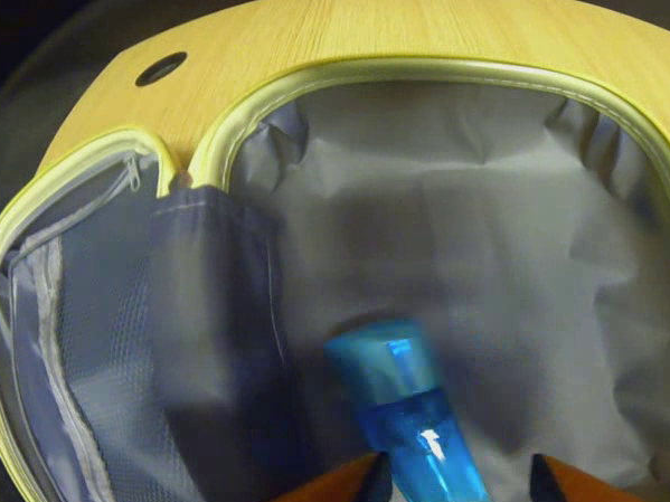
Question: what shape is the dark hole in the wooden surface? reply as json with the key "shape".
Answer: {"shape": "oval"}

Question: From the yellow-rimmed suitcase near [466, 204], how far is the spot at [519, 268], in inches? Roughly is fine.
Answer: 2 in.

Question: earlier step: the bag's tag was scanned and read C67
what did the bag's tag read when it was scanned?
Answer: it read C67

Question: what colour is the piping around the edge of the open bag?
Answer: pale yellow

Question: The spot at [487, 150]: how much farther than the spot at [582, 91], in inches? Roughly is fine.
Answer: 2 in.

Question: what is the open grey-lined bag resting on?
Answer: it's resting on a light wooden surface.

